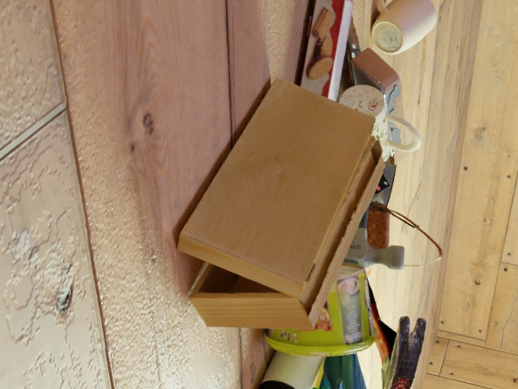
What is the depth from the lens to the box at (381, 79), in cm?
115.4
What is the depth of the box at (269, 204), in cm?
81.8
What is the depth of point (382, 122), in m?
1.014
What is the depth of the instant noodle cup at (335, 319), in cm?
102.4
